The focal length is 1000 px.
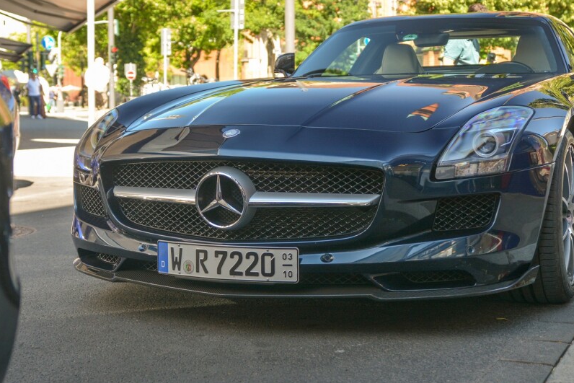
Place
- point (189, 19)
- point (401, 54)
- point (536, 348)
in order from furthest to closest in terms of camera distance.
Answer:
point (189, 19)
point (401, 54)
point (536, 348)

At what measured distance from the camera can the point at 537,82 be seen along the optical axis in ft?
15.8

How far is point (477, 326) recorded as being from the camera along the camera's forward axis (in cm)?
413

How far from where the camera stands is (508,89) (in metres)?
4.50

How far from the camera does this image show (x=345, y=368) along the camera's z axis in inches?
140

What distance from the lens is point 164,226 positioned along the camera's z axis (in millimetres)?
4128

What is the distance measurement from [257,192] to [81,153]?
101 cm

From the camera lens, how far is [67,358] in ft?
12.5

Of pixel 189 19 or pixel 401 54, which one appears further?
pixel 189 19

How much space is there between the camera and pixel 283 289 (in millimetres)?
3907

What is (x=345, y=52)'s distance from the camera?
19.3 ft

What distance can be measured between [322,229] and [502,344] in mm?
822

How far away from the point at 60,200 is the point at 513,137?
6.41 metres

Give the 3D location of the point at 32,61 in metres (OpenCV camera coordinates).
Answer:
(-13.52, -6.93, 53.92)

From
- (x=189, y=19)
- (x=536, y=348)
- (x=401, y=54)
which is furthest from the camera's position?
(x=189, y=19)

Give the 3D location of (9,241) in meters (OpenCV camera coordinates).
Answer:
(-0.58, 0.10, 2.14)

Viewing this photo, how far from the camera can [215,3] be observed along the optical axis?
6359 cm

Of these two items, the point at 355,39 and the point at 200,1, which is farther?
the point at 200,1

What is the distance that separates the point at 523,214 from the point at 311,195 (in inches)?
33.2

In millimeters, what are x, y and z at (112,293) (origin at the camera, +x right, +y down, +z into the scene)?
(-850, 497, 4964)

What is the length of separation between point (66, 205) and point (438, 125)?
581 centimetres

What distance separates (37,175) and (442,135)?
921cm

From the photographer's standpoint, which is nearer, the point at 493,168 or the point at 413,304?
the point at 493,168
